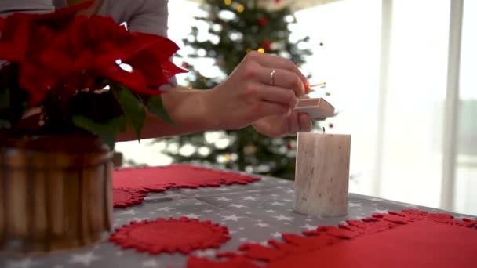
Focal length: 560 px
### What's the red poinsettia leaf at [154, 59]'s width, in millimeters? Use a full sentence.
Edge to edge, the red poinsettia leaf at [154, 59] spans 57 millimetres.

### Let's figure out how wide the white pillar candle is. Give it in millimeters. Use a full sentence.
The physical width of the white pillar candle comes out to 69 millimetres.

### Which has the larger distance to the camera, the white pillar candle or the red poinsettia leaf at [154, 59]? Use a full sentence.
As for the white pillar candle and the red poinsettia leaf at [154, 59], the farther away is the white pillar candle.

### I need the length of the white pillar candle. Give it in millimeters. Use a full sentence.
The longest measurement of the white pillar candle is around 108 millimetres.

